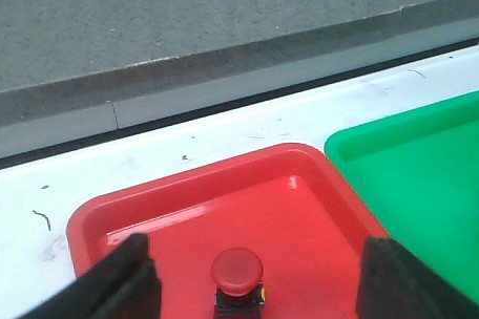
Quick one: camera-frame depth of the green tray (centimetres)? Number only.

57.4

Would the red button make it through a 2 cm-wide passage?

no

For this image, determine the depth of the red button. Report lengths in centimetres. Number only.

37.8

